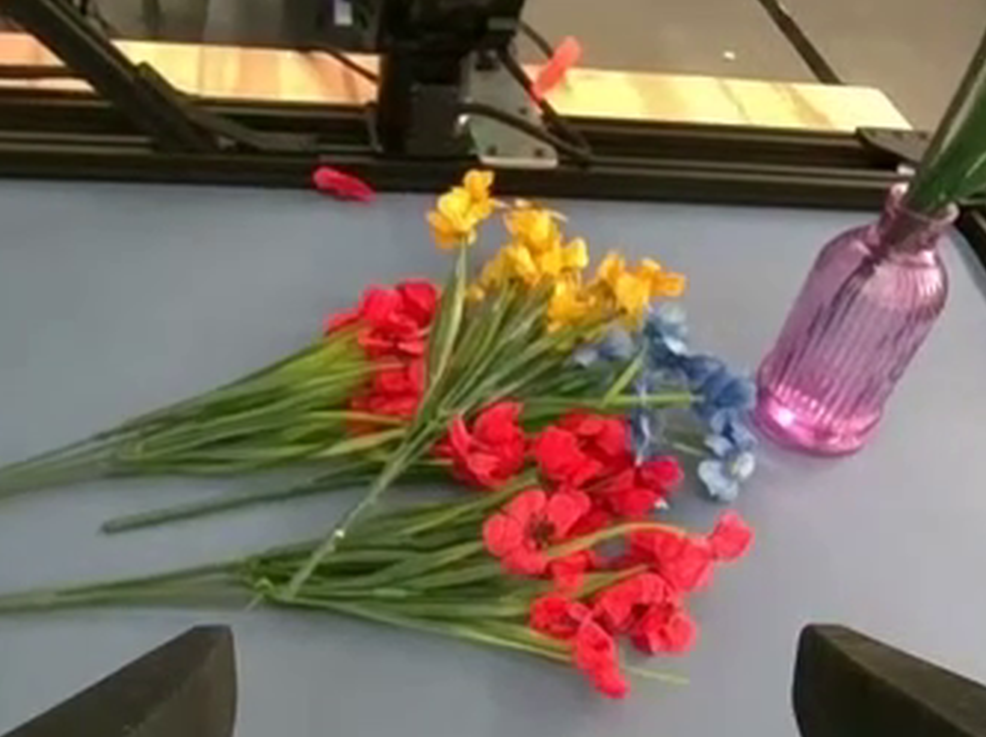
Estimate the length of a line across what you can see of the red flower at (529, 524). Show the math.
Physical span ≈ 3.4 cm
Edge pixels: (503, 563), (551, 492)
Apparent span = √((551 - 503)² + (563 - 492)²) = 86 px
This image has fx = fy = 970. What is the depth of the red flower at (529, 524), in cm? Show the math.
Depth = focal length × physical span / apparent span = 970 × 3.4 / 86 = 38.3 cm
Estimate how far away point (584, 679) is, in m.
0.38
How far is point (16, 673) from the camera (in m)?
0.35
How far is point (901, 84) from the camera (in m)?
3.08
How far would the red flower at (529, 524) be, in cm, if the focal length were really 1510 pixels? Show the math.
Depth = focal length × physical span / apparent span = 1510 × 3.4 / 86 = 59.7 cm
